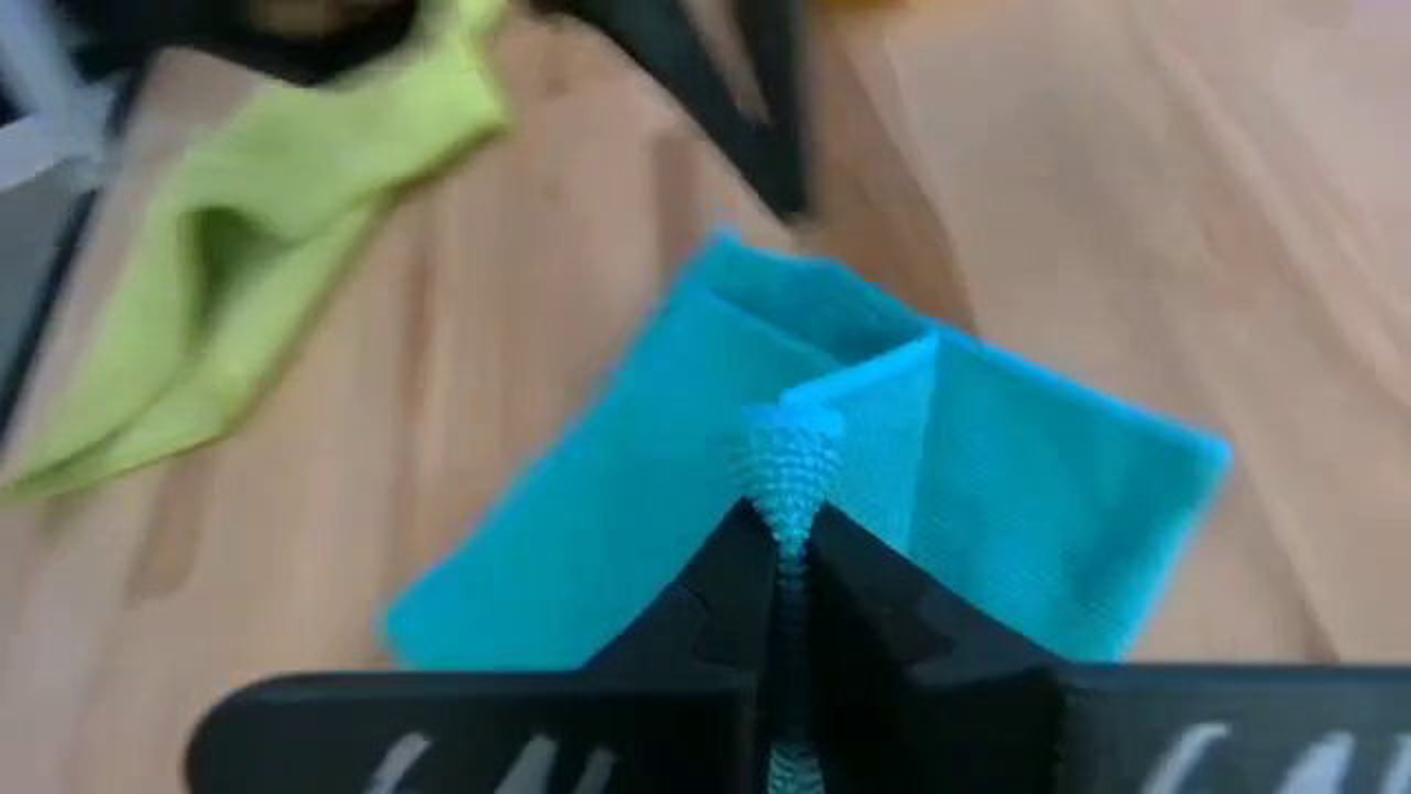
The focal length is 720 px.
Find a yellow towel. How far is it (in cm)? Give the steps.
Location: (272, 201)
Edges: (171, 175), (318, 306)
Apparent size = √((318 - 171)² + (306 - 175)²) = 197 px
Actual size ≈ 8.1 cm
Distance from the camera = focal length · actual size / apparent size = 720 · 8.1 / 197 = 29.6 cm
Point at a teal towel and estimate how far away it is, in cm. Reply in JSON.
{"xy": [1030, 486], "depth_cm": 16.3}
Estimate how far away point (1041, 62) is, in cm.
21.3
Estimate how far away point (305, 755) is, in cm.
3.6
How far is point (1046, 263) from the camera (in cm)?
18.7
